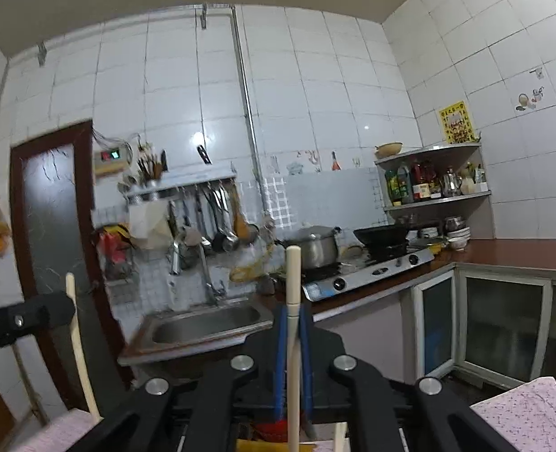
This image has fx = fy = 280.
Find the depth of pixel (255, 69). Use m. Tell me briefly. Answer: About 1.53 metres.
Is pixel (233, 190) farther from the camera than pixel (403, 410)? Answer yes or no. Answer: Yes.
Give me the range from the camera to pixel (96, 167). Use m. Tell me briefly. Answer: It's 1.21 metres away.
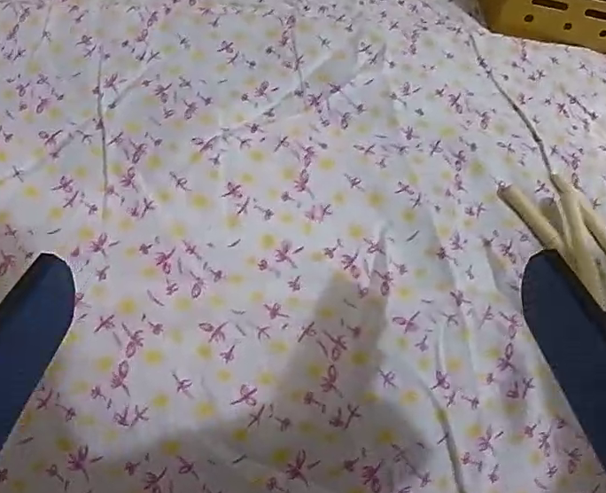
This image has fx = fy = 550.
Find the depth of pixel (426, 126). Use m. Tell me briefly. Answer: About 0.19 metres.
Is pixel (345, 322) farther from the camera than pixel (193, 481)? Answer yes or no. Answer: Yes.
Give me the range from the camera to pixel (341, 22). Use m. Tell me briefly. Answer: It's 0.21 metres away.
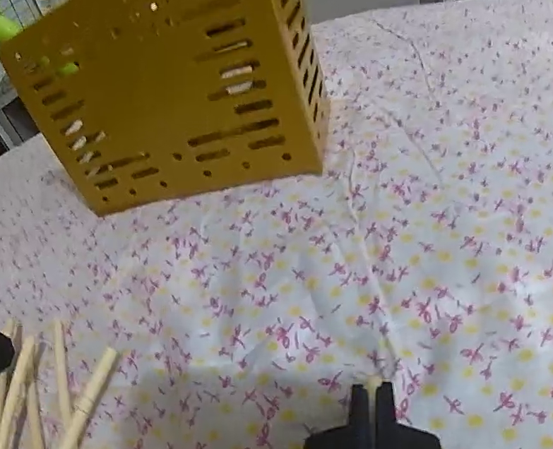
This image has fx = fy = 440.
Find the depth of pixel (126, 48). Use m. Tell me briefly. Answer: About 0.18 metres.
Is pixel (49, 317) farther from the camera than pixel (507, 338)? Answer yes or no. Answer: Yes.
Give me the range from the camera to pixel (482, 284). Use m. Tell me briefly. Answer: It's 0.14 metres away.
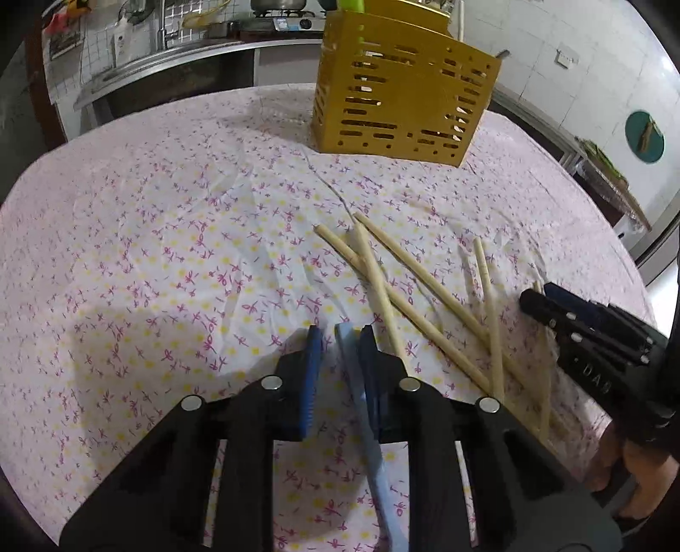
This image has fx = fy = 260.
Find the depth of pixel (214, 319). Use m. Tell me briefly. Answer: About 0.12 metres.
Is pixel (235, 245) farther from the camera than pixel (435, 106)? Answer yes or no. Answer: No.
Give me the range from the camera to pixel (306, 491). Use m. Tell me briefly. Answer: It's 0.08 metres away.
